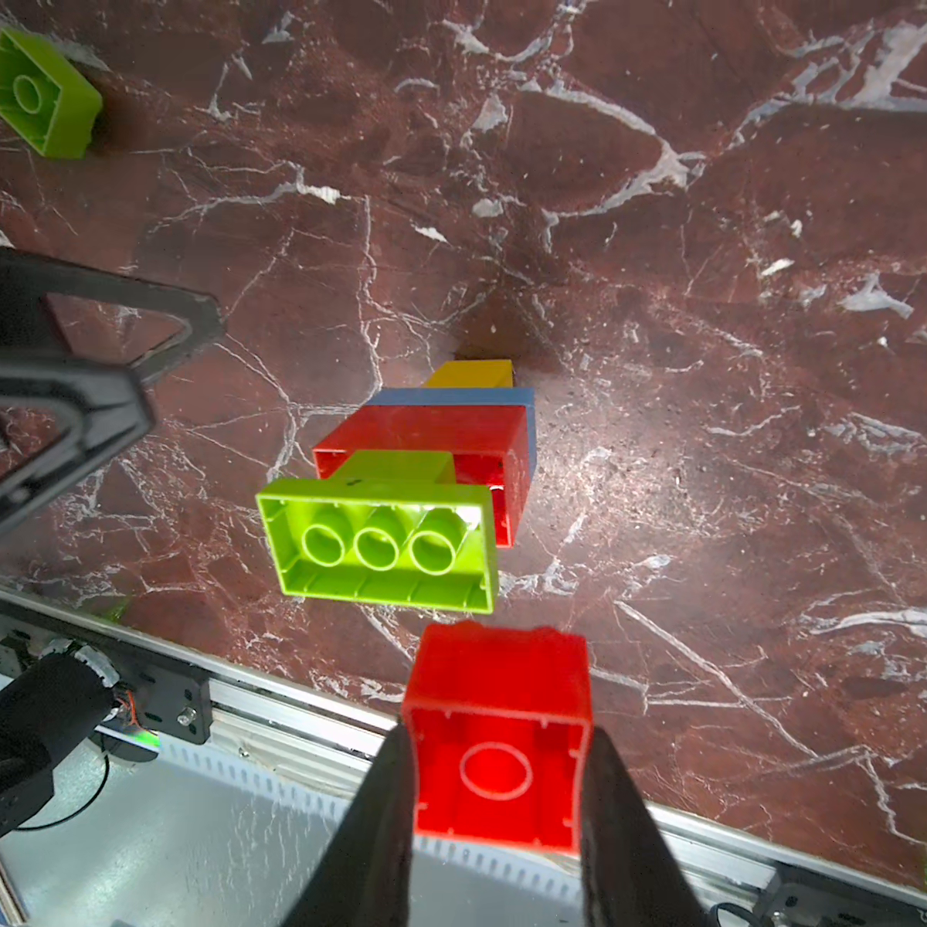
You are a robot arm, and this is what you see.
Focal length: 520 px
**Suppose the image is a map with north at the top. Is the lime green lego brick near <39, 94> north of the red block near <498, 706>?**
yes

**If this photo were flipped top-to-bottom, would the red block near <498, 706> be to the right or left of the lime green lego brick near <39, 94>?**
right

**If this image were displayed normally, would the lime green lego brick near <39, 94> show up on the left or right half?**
left

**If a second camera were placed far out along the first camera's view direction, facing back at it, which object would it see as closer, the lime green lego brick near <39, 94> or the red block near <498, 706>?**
the lime green lego brick

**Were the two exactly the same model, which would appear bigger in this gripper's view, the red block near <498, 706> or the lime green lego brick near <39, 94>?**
the red block

